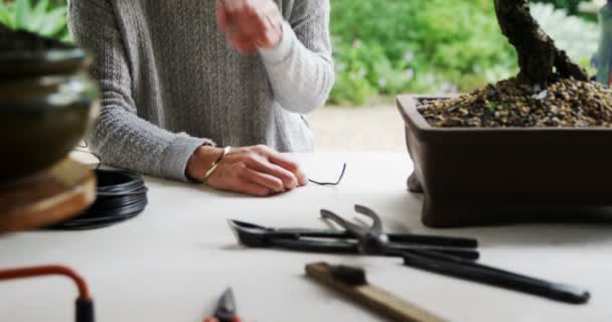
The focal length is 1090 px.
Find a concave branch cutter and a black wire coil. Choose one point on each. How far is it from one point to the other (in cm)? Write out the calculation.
Concave branch cutter: pixel (351, 237), depth ≈ 96.6 cm
Black wire coil: pixel (111, 201), depth ≈ 102.2 cm
Difference in the image plane ≈ 22.6 cm
Depth difference = 102.2 − 96.6 = 5.6 cm
Total distance = √(difference in the image plane² + depth difference²) = √(22.6² + 5.6²) = 23.3 cm
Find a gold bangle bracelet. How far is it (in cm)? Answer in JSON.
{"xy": [215, 165], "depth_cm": 116.8}
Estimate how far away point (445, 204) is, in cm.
101.9
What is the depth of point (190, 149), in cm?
120.1
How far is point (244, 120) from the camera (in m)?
1.492
